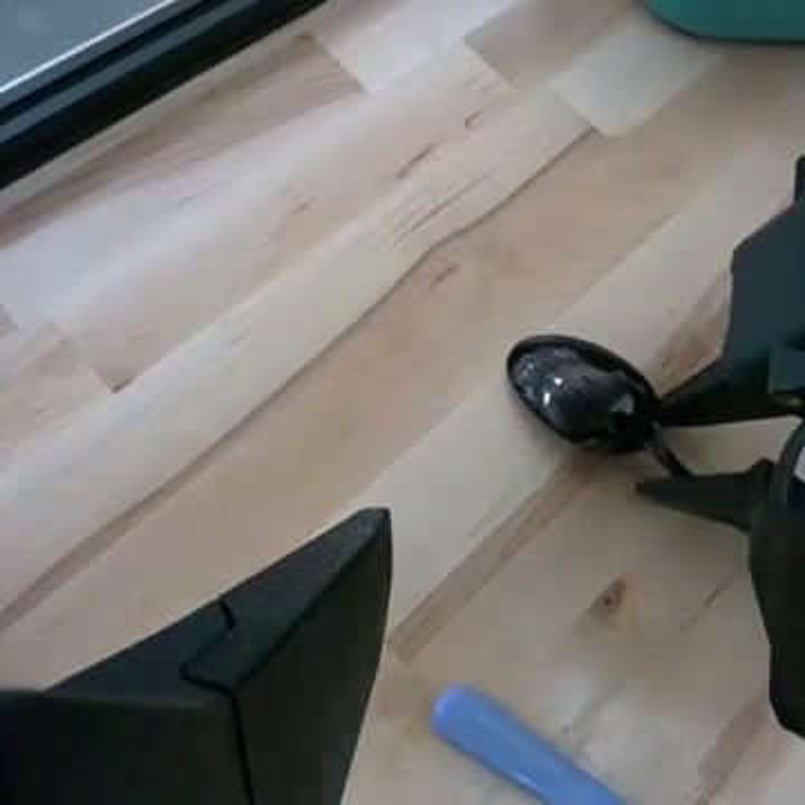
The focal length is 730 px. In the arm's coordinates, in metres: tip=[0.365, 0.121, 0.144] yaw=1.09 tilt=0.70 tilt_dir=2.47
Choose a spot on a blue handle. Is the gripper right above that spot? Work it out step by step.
Blue handle: pixel (472, 723)
Where the gripper would land: (467, 610)
Gap right in the picture ≈ 0.002 m
Gap up in the picture ≈ -0.037 m
Picture right, in the arm's axes = (cos(yaw), sin(yaw)) = (cos(1.09), sin(1.09)) = (0.462, 0.887)
Picture up, in the arm's axes = (-sin(yaw), cos(yaw)) = (-0.887, 0.462)
Move = gap right × picture right + gap up × picture up = 0.002 × (0.462, 0.887) + (-0.037) × (-0.887, 0.462) = (0.034, -0.015) m
Goal = tip + move = (0.365, 0.121) + (0.034, -0.015) = (0.399, 0.106) m
Length of the move = √(0.034² + (-0.015)²) = 0.037 m
Lined up (within 0.02 m)? 0.037 ≥ 0.02, so no
